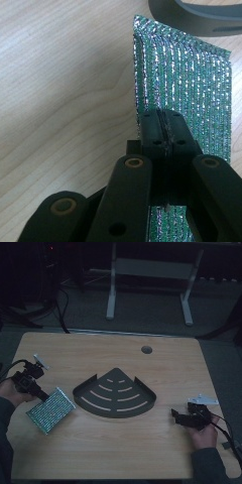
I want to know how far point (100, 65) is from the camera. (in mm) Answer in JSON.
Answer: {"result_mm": 179}
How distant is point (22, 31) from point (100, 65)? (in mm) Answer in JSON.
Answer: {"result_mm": 62}
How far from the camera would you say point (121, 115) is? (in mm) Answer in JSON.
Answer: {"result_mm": 184}
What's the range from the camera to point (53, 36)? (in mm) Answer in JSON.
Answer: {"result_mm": 174}
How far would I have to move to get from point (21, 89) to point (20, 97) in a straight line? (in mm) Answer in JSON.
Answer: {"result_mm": 6}
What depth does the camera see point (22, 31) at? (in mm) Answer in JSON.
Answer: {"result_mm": 171}
